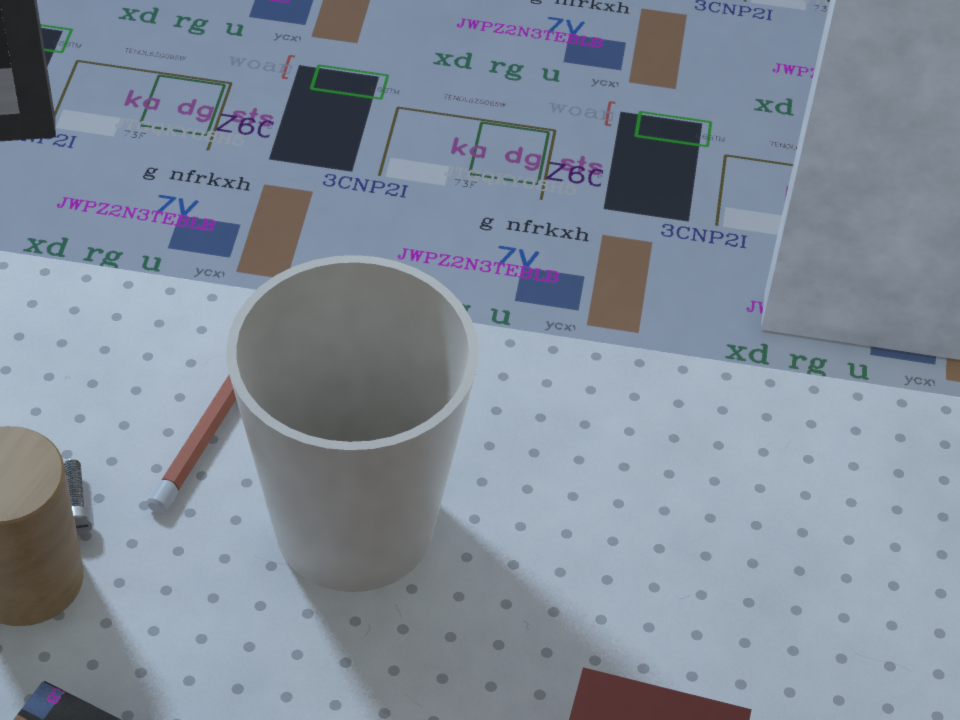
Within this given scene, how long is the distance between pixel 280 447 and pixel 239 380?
24mm

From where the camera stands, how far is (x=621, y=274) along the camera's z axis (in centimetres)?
202.6

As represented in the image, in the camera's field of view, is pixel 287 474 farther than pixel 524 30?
No

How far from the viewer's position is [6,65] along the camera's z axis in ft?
1.91

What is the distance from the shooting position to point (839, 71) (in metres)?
1.72

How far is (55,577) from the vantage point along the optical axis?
659 mm

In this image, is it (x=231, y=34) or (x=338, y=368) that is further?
(x=231, y=34)

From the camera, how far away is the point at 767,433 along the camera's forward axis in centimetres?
73.4

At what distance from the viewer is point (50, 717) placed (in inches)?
24.82

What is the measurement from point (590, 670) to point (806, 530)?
0.13 m

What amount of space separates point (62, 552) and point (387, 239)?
55.07 inches

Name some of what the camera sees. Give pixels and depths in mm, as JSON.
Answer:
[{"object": "bolt", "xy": [76, 491], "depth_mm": 695}]

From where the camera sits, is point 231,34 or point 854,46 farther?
point 231,34

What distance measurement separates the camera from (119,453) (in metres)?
0.72

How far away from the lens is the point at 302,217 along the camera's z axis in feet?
6.74

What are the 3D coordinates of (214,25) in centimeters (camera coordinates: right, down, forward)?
(-28.2, -35.5, 222.5)

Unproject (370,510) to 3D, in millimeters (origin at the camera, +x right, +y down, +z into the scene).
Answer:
(-33, 46, 638)

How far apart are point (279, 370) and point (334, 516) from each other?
5.5cm
